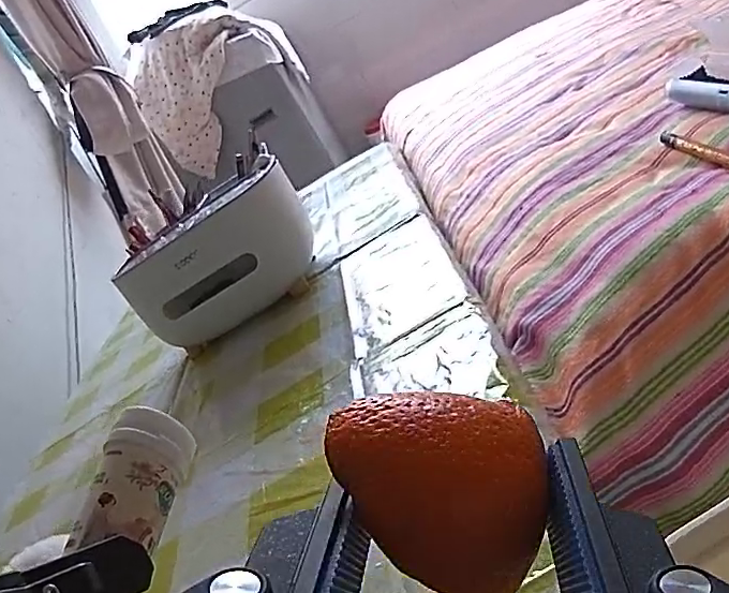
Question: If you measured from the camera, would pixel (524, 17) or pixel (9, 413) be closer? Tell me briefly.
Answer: In the comparison between pixel (524, 17) and pixel (9, 413), the closer to the camera is pixel (9, 413).

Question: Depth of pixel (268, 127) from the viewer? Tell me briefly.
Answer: Pixel (268, 127) appears at a camera distance of 2.18 meters.

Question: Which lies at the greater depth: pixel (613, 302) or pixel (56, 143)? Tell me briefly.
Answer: Comparing pixel (56, 143) and pixel (613, 302), the more distant object is pixel (56, 143).

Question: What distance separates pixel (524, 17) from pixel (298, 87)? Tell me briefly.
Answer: Measured point to point, pixel (524, 17) and pixel (298, 87) are 1.07 meters apart.

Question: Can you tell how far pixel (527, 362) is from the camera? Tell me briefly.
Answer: Measured from the camera, pixel (527, 362) is 0.38 meters away.

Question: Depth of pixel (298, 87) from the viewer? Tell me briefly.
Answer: Pixel (298, 87) lies at roughly 2.24 meters from the camera.

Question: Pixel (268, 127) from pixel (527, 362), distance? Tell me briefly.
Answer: The real-world distance between pixel (268, 127) and pixel (527, 362) is approximately 1.95 meters.

